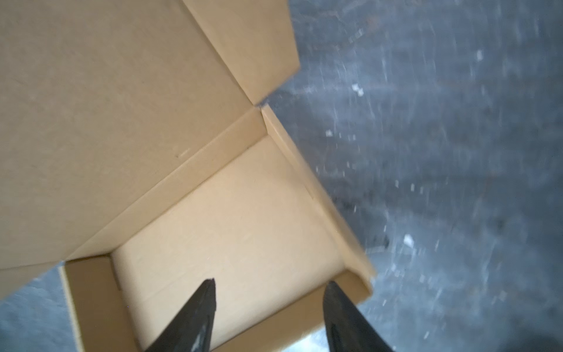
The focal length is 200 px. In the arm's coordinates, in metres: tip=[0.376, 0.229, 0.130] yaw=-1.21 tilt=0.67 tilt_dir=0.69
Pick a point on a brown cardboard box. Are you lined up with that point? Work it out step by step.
Brown cardboard box: at (161, 186)
Spot straight below the gripper: (295, 246)
Error right in the picture: about -0.128 m
Error up in the picture: about 0.058 m
Picture right, in the arm's axes = (cos(yaw), sin(yaw)) = (cos(-1.21), sin(-1.21)) = (0.353, -0.936)
Picture up, in the arm's axes = (-sin(yaw), cos(yaw)) = (0.936, 0.353)
Move = error right * picture right + error up * picture up = -0.128 * (0.353, -0.936) + 0.058 * (0.936, 0.353) = (0.009, 0.140) m
Goal = tip + move = (0.376, 0.229) + (0.009, 0.140) = (0.385, 0.369) m
Distance to move = sqrt(0.009^2 + 0.140^2) = 0.140 m
Lined up (within 0.02 m)? 0.140 >= 0.02, so no
